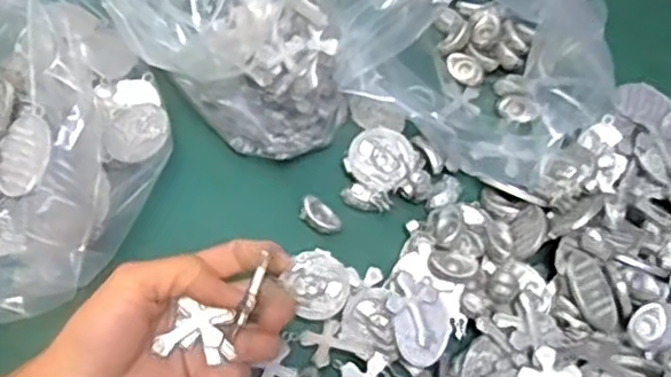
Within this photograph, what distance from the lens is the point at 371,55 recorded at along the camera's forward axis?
0.41m

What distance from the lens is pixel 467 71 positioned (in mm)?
493

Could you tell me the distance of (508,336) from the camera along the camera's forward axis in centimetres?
40.7

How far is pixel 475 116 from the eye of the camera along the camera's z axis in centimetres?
48.9

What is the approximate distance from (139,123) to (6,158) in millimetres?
74

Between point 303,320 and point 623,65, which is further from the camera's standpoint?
point 623,65

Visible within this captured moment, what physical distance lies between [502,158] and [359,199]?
0.10 m

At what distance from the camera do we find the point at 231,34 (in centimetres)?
41.8

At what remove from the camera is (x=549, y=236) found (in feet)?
1.42

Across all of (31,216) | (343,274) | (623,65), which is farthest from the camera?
(623,65)

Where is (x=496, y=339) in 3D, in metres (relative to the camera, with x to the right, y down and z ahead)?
(0.082, 0.078, 0.407)

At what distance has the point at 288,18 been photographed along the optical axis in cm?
42.9

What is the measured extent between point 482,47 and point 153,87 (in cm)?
21.5

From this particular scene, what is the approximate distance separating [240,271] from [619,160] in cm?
24.8

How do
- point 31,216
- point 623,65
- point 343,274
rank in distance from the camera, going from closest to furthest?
point 31,216 → point 343,274 → point 623,65

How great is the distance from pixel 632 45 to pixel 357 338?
0.966ft

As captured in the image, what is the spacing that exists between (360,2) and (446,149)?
0.10 metres

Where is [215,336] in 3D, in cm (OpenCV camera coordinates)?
(-5.7, 6.9, 35.1)

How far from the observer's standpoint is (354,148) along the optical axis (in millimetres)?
448

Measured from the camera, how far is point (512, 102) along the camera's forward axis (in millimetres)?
485

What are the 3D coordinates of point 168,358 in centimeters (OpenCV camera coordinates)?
(-7.9, 7.9, 34.9)
